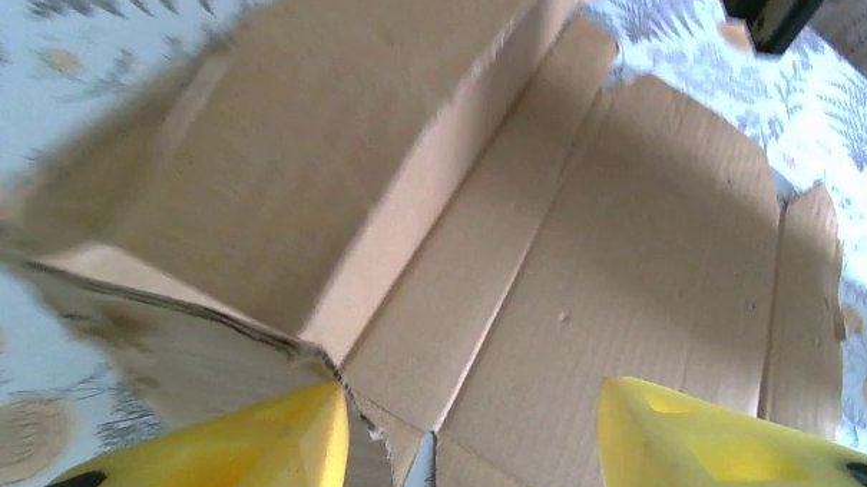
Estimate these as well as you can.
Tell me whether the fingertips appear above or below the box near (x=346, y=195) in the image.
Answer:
Below.
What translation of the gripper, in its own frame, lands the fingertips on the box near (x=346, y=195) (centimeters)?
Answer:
Left by 2.2 centimeters, up by 3.1 centimeters and forward by 1.8 centimeters.
